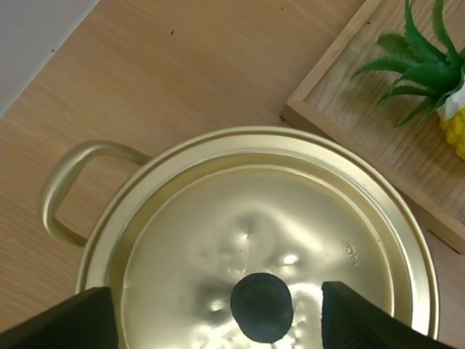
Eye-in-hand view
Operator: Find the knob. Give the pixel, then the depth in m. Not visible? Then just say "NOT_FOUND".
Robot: (262, 308), 0.143 metres
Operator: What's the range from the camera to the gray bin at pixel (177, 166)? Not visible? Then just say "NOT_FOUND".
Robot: NOT_FOUND
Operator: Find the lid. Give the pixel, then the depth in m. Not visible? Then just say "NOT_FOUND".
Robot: (187, 250), 0.172 metres
